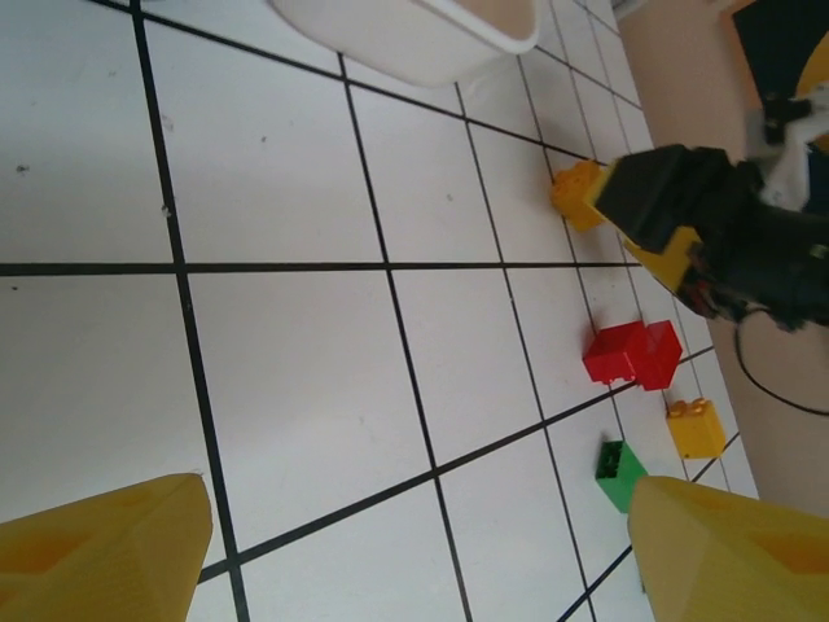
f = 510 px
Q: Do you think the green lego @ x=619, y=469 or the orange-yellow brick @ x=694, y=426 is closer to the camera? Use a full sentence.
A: Of the green lego @ x=619, y=469 and the orange-yellow brick @ x=694, y=426, the lower depth value goes to the green lego.
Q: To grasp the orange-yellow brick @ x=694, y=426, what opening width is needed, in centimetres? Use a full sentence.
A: The physical width of the orange-yellow brick @ x=694, y=426 comes out to 4.0 cm.
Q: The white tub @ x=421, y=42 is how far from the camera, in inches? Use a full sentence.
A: From the lens, the white tub @ x=421, y=42 is about 9.9 in away.
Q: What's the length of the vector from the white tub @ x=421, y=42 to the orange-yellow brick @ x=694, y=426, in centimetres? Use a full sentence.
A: Measured in 3D, the distance from the white tub @ x=421, y=42 to the orange-yellow brick @ x=694, y=426 is 37.3 cm.
